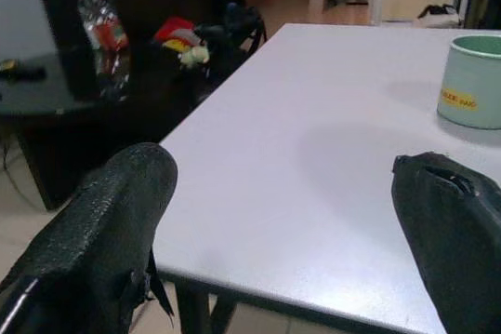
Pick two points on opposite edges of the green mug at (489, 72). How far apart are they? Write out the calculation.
Physical size ≈ 10.5 cm
Edges: (477, 128), (498, 35)
Size in pixels = √((498 - 477)² + (128 - 35)²) = 95 px
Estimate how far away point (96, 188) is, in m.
0.070
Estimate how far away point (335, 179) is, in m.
0.335
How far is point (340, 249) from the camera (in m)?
0.265
